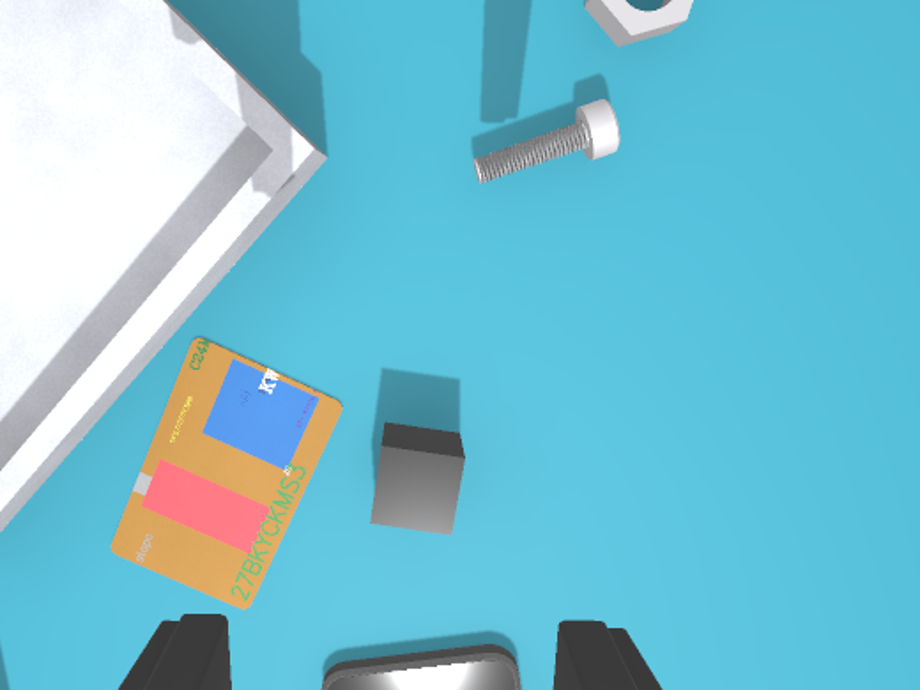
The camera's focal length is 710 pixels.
Query: In which direction and by how much should the end effector translate sideways to align with the card @ column 223, row 473? Give it in metres. Positive means right.
Result: -0.058
Query: Relative to the gripper, is the nut @ column 634, row 22 on the left?
Result: no
Query: lateral/vertical alignment correction for the bolt @ column 559, row 142
Give it in metres. Positive means right and up.
Result: +0.047, +0.085
Query: Is the spot at column 912, row 181 located at the right of the gripper, in this picture?
Result: yes
Query: Check whether the cube @ column 418, row 478 sits less than 0.05 m away from the jaw tips.
Result: no
Query: camera view, up or down, to get the fingers pointed at the spot at column 912, row 181
Result: up
